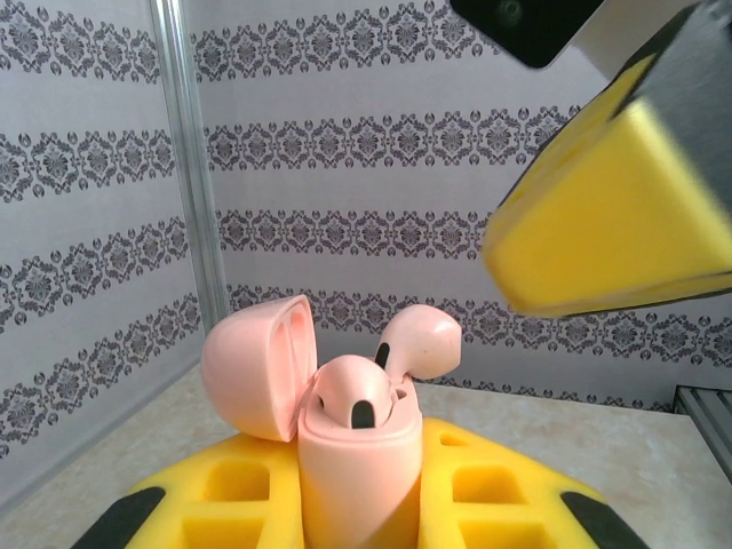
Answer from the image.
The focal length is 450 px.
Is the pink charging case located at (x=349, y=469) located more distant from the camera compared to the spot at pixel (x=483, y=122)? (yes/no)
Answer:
no
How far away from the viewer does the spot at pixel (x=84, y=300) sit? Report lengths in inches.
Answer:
22.6 inches
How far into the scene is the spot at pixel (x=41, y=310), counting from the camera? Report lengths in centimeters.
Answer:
52.3 centimeters
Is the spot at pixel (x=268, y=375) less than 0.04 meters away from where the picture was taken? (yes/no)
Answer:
no
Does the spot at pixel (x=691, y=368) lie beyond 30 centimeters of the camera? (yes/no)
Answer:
yes
